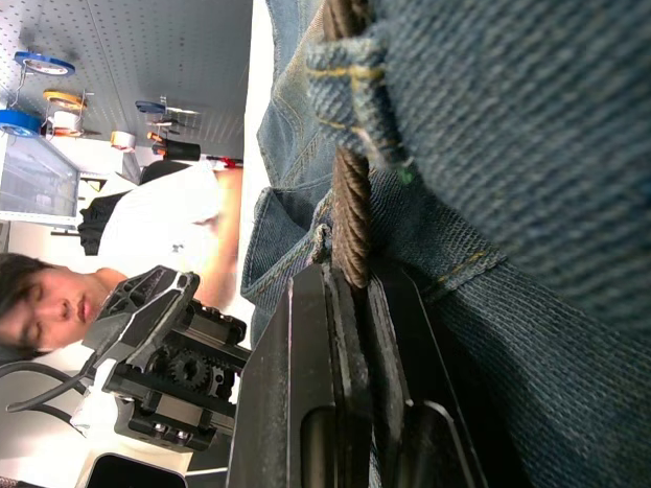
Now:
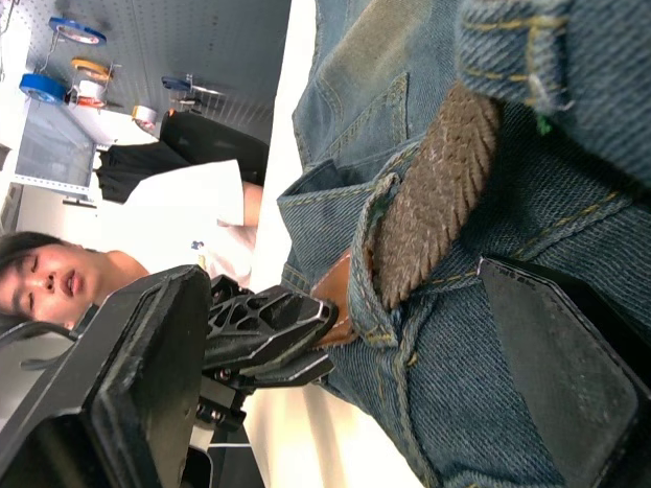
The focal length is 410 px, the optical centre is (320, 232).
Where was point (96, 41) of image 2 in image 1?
[65, 71]
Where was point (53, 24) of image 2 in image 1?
[20, 58]
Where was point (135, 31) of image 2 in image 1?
[103, 59]
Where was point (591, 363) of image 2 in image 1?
on the gripper
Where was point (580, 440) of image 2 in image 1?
on the gripper
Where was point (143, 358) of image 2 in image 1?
on the gripper
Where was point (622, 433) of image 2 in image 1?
on the gripper
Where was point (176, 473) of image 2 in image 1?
on the gripper
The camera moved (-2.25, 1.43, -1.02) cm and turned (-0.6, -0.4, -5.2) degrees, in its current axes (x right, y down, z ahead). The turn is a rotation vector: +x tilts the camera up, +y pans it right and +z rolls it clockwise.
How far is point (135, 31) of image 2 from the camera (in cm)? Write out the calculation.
In image 1: (103, 59)
Lens distortion: small
Corrected for the turn = (103, 59) rotated by (0.6, 0.4, 5.2) degrees = (122, 36)
Disparity in x = 122 − 135 = -13 px
Pixels from centre = 122 − 320 = -198 px
Depth = (focal length × move right − pixels from centre × move ahead) ÷ disparity = (410 × (-2.25) − (-198) × (-1.02)) ÷ (-13) = (-922.5 − 201.96) ÷ (-13) = -1124.46 ÷ (-13) = 86.5 cm
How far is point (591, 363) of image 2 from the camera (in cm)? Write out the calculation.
In image 1: it moves with the camera, so can't triangulate
Estimated depth ≈ 6.4 cm
